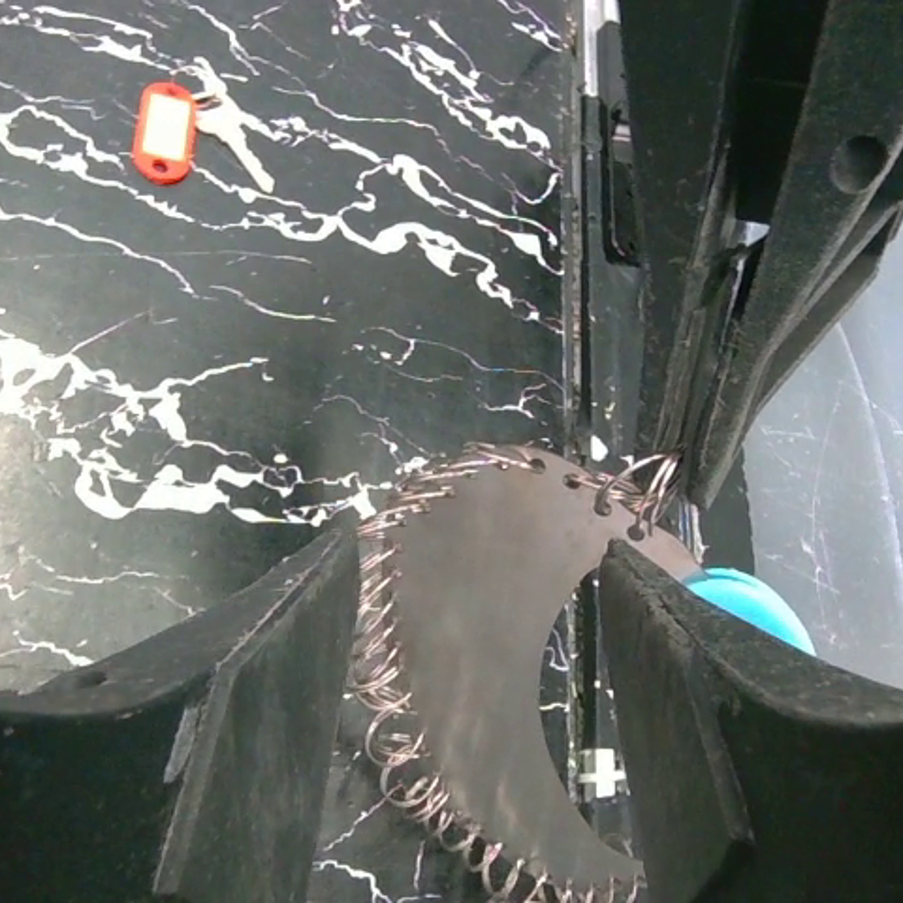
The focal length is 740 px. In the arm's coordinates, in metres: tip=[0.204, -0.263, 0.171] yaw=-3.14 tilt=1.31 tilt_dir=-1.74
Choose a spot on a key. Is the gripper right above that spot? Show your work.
Key: pixel (166, 132)
Spot straight below the gripper: (250, 642)
Error right in the picture ~ -0.064 m
Error up in the picture ~ 0.207 m
Picture right, in the arm's axes = (cos(yaw), sin(yaw)) = (cos(-3.14), sin(-3.14)) = (-1.000, -0.002)
Picture up, in the arm's axes = (-sin(yaw), cos(yaw)) = (0.002, -1.000)
Move = error right * picture right + error up * picture up = -0.064 * (-1.000, -0.002) + 0.207 * (0.002, -1.000) = (0.064, -0.207) m
Target = tip + move = (0.204, -0.263) + (0.064, -0.207) = (0.268, -0.470) m
Distance to move = sqrt(0.064**2 + (-0.207)**2) = 0.217 m
Lined up (within 0.02 m)? 0.217 >= 0.02, so no
